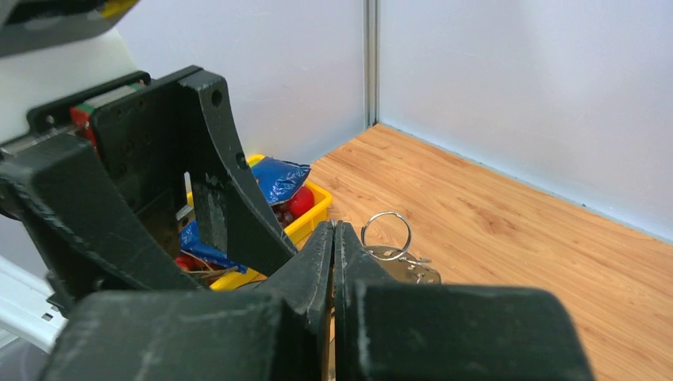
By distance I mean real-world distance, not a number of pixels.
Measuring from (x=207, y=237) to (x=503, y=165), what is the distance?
75.7 centimetres

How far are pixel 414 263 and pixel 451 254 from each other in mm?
82

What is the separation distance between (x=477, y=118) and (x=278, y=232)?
0.724 m

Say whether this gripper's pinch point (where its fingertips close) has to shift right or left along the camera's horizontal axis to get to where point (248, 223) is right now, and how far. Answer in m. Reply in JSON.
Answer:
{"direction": "left", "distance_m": 0.035}

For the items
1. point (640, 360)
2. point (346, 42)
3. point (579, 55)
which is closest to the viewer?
point (640, 360)

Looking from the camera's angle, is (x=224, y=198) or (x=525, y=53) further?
(x=525, y=53)

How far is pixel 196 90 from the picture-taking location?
0.135 meters

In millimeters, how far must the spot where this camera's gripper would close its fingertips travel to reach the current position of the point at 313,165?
705

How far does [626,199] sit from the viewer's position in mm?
627

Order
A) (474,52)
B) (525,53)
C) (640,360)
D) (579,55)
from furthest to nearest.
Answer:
(474,52), (525,53), (579,55), (640,360)

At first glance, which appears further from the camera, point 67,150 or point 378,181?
point 378,181

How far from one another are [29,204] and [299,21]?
2.347 feet

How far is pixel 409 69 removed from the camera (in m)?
0.841

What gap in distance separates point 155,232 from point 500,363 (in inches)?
6.30

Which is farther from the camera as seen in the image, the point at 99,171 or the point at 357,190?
the point at 357,190

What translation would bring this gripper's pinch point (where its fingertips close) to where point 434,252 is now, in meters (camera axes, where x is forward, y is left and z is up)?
(0.470, -0.190, -0.097)

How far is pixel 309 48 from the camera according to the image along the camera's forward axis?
2.517 feet

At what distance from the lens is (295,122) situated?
83.4 cm

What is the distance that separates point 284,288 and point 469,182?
0.751 m

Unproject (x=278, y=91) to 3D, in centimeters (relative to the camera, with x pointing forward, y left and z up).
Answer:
(76.1, 12.1, 21.6)

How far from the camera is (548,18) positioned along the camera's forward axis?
58.0cm

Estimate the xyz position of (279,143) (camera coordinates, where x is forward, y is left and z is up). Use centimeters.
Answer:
(82.8, 12.9, 11.0)

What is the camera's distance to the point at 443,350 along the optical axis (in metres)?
0.030

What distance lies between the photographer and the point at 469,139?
0.813m

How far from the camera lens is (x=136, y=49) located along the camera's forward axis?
54.1 centimetres

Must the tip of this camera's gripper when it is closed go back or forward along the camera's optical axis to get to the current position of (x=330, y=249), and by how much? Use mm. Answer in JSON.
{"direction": "back", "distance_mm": 41}

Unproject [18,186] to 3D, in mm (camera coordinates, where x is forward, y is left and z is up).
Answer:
(94, 88, 0)
